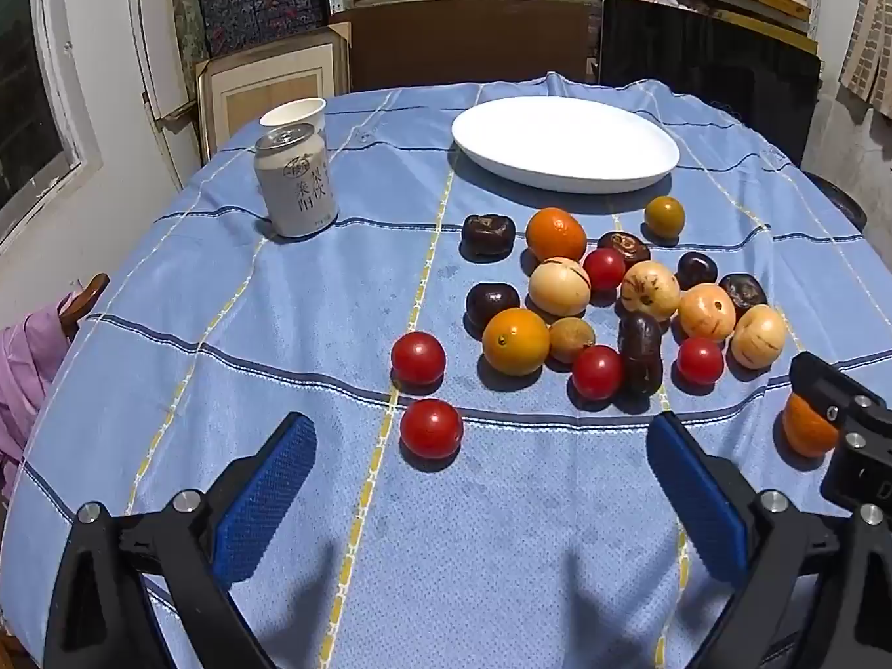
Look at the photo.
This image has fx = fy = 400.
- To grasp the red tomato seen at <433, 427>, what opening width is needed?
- 30 mm
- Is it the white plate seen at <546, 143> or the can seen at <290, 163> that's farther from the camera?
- the white plate
